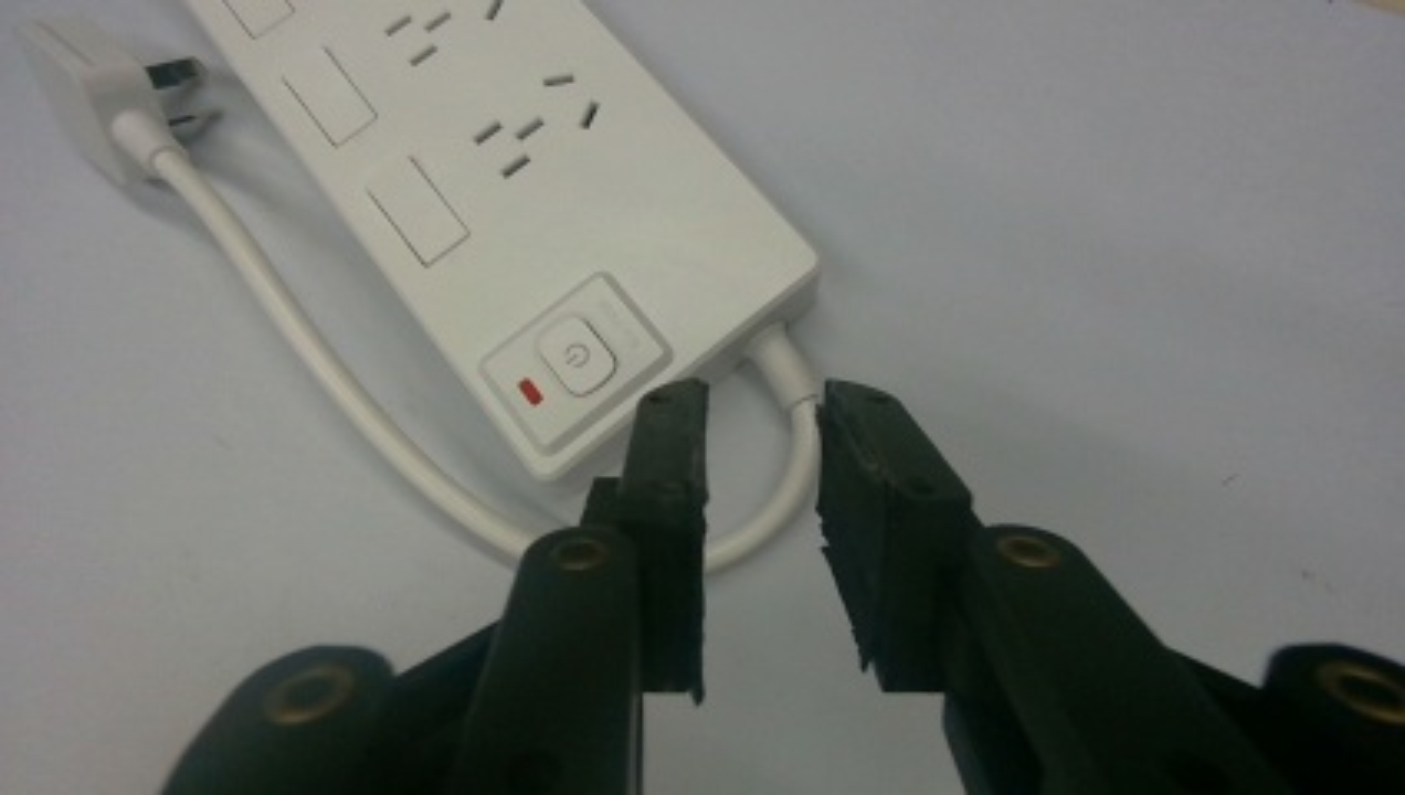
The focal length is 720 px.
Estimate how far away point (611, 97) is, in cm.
18.6
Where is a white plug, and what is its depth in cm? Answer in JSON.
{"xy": [101, 77], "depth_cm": 18.3}
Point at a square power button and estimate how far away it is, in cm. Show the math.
Pixel: (571, 356)
Edges: (553, 324), (603, 387)
Size in pixels = √((603 - 553)² + (387 - 324)²) = 80 px
Physical size ≈ 1.9 cm
Depth = focal length × physical size / size in pixels = 720 × 1.9 / 80 = 17.1 cm
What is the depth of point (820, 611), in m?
0.17
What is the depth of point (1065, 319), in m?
0.19
